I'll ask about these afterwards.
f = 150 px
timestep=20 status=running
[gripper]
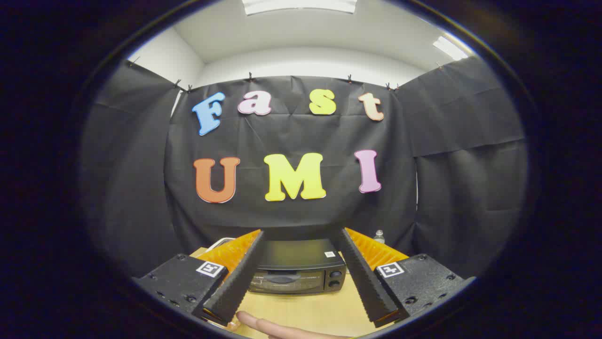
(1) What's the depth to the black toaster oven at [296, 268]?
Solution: 353 millimeters.
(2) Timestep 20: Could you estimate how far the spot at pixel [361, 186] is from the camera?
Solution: 846 millimeters.
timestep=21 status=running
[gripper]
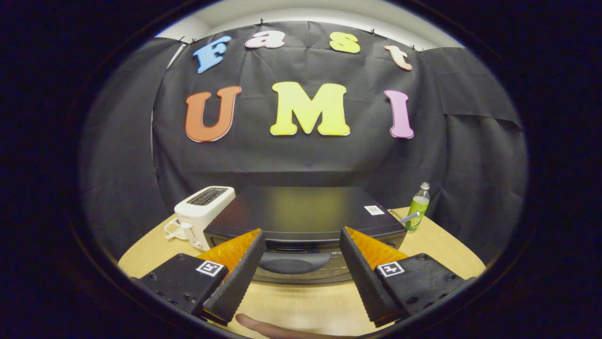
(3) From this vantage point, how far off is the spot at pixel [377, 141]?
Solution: 604 millimeters.
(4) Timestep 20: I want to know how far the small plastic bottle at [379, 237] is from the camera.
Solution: 524 millimeters.
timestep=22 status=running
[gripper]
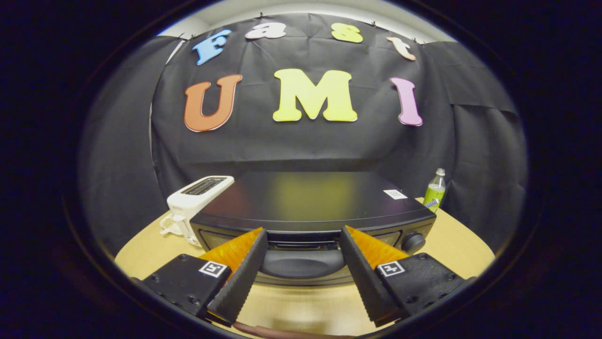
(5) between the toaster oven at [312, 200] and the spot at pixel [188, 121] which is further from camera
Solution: The spot at pixel [188, 121].
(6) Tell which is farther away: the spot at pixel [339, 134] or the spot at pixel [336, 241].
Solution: The spot at pixel [339, 134].
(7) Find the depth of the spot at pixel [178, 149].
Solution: 496 millimeters.
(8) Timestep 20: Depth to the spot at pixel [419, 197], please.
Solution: 847 millimeters.
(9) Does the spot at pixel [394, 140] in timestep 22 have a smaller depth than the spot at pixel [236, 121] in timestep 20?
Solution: Yes.
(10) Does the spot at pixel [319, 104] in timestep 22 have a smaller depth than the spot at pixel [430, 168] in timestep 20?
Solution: Yes.
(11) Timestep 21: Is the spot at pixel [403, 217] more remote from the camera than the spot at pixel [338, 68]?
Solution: No.
